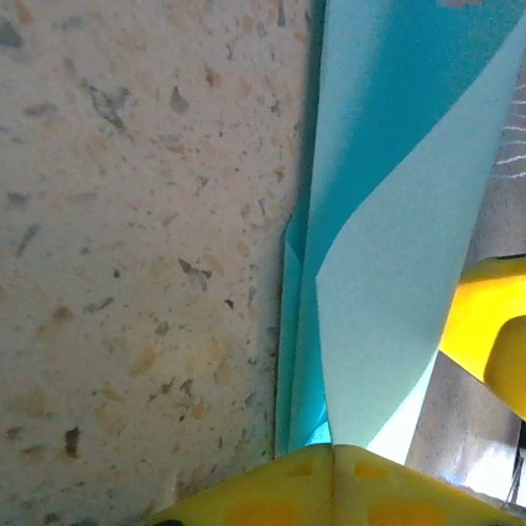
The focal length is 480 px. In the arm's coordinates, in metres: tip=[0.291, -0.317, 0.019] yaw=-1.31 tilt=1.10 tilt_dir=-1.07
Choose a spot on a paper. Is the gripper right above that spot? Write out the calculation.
Paper: at (395, 235)
Where the gripper would land: (287, 458)
Offset right in the image ≈ 0.019 m
Offset up in the image ≈ 0.045 m
Image right, in the arm's axes = (cos(yaw), sin(yaw)) = (cos(-1.31), sin(-1.31)) = (0.258, -0.966)
Image up, in the arm's axes = (-sin(yaw), cos(yaw)) = (0.966, 0.258)
Move = offset right · image right + offset up · image up = 0.019 · (0.258, -0.966) + 0.045 · (0.966, 0.258) = (0.048, -0.007) m
Goal = tip + move = (0.291, -0.317) + (0.048, -0.007) = (0.339, -0.324) m
Length of the move = √(0.048² + (-0.007)²) = 0.049 m
Lined up (within 0.02 m)? 0.049 ≥ 0.02, so no
